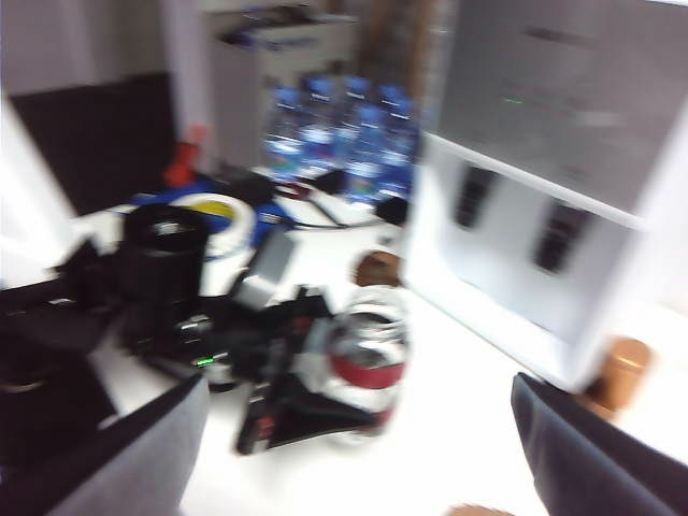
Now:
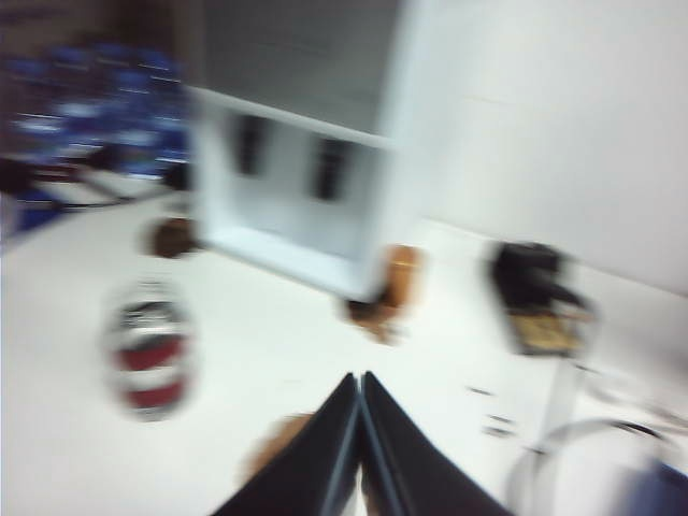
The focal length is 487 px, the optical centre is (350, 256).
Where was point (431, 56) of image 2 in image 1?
out of view
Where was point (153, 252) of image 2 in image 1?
[357, 281]
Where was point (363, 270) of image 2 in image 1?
[579, 357]
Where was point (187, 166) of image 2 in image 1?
[407, 204]
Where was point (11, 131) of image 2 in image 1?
[264, 149]
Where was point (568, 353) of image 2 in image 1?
out of view
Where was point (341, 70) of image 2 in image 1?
[602, 137]
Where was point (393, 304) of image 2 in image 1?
[605, 405]
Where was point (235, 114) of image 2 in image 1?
[466, 165]
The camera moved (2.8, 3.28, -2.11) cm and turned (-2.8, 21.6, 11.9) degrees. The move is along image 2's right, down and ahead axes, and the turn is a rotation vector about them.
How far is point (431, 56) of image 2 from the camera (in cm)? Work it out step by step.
Same point in image 1: out of view, so can't triangulate
Depth ≈ 47.7 cm
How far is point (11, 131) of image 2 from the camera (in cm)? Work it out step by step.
Same point in image 1: (264, 149)
Lens distortion: small
Without the rotation = (264, 149) rotated by (2.8, -21.6, -11.9) degrees = (20, 149)
Shift in y = 149 − 131 = 18 px
Pixels from centre = 149 − 256 = -107 px
Depth = (focal length × move down − pixels from centre × move ahead) / shift = (487 × 3.28 − (-107) × (-2.11)) / 18 = (1597.36 − 225.77) / 18 = 1371.59 / 18 = 76.2 cm
